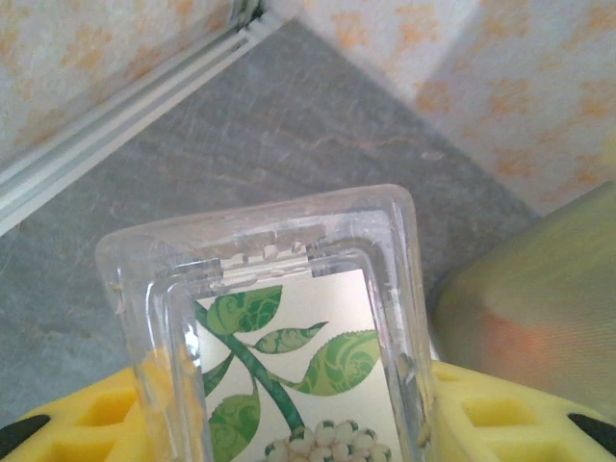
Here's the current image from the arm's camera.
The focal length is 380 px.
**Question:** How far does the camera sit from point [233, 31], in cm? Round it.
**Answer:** 52 centimetres

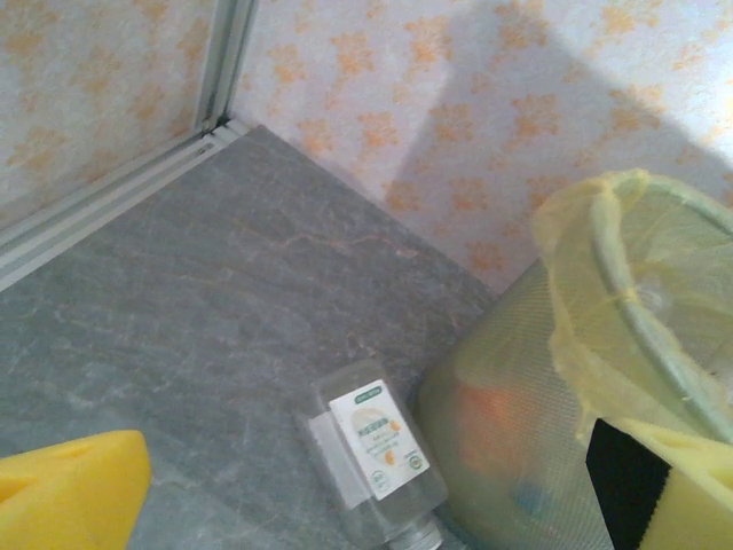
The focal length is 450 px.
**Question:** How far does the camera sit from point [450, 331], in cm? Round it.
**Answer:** 56 centimetres

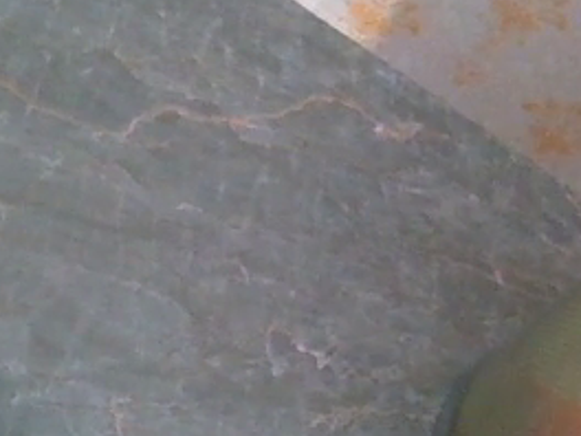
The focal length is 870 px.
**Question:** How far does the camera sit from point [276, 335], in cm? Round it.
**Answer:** 45 centimetres

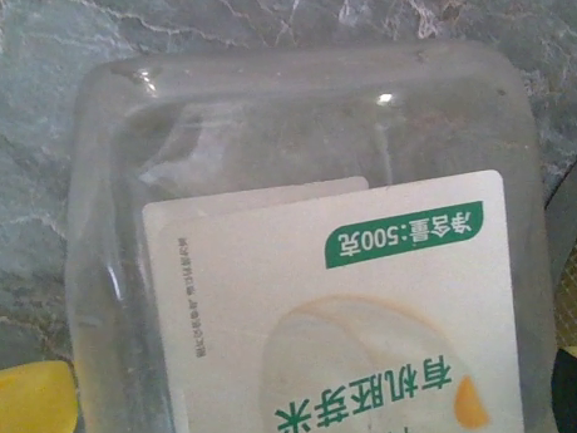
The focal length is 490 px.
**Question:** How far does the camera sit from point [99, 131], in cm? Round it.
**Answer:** 12 centimetres

